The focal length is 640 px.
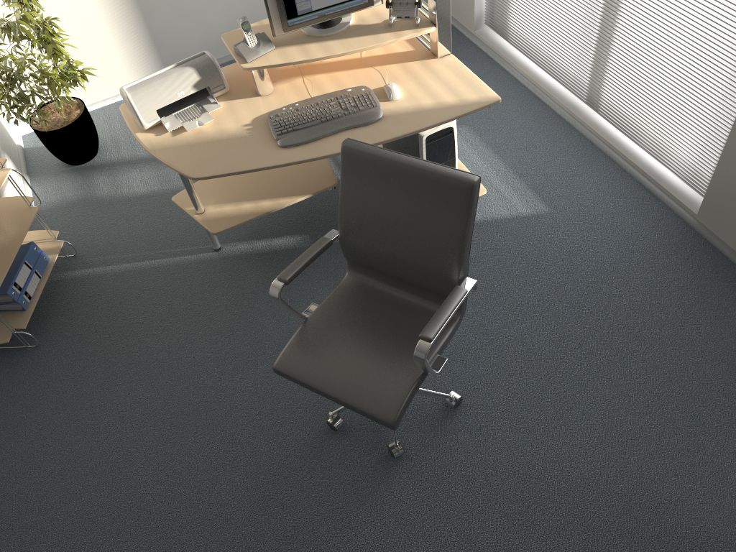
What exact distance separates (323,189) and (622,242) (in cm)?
146

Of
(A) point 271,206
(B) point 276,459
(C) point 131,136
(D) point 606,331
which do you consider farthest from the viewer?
(C) point 131,136

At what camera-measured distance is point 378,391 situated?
2077mm

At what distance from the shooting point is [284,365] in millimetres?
2192

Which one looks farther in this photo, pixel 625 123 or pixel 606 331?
pixel 625 123

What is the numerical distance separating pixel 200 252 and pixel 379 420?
168cm

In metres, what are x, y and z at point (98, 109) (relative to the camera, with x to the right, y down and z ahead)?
(-1.81, -1.12, 4.28)

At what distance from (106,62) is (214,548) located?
3186 millimetres

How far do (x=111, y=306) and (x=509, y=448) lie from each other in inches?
79.5

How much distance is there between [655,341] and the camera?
269 cm

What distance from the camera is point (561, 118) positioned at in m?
3.66

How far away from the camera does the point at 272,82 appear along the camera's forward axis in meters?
2.88

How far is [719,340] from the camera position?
2.66 m

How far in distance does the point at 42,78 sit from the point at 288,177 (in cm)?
153

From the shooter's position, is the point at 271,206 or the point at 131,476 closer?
the point at 131,476

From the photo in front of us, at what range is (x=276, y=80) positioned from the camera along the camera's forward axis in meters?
2.95

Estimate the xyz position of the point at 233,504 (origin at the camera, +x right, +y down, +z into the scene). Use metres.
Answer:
(-0.52, 0.88, 2.46)

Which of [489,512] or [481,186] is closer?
[489,512]

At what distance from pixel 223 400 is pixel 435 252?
4.05 ft

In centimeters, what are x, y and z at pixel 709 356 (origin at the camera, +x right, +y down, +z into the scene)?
(140, 33, 262)

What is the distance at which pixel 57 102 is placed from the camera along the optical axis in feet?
11.4

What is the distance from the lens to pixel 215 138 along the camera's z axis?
2724mm

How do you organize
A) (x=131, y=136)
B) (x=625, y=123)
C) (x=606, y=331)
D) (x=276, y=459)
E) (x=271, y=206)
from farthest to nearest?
(x=131, y=136) > (x=625, y=123) > (x=271, y=206) > (x=606, y=331) > (x=276, y=459)
